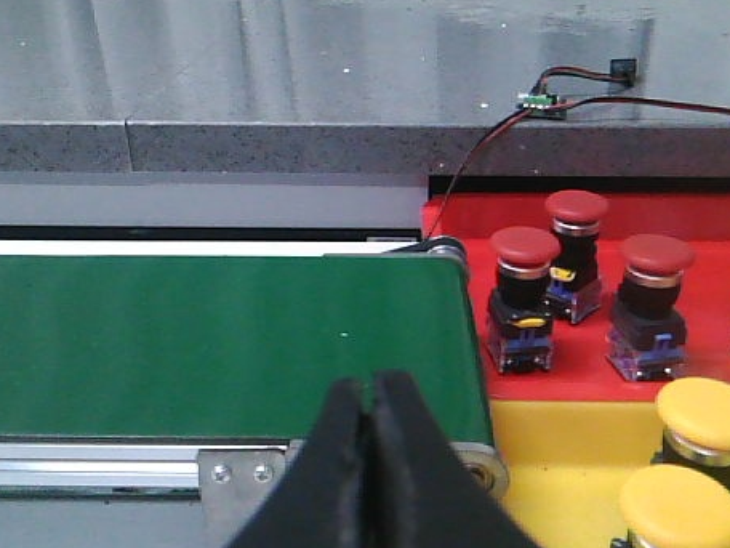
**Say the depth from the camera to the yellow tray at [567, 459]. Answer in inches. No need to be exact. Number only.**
15

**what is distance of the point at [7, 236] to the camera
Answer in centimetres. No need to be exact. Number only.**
63

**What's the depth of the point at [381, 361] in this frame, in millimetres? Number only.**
344

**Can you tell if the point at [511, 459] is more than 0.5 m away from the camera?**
nope

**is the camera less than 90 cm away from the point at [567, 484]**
yep

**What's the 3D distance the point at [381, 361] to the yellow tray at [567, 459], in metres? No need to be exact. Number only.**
0.11

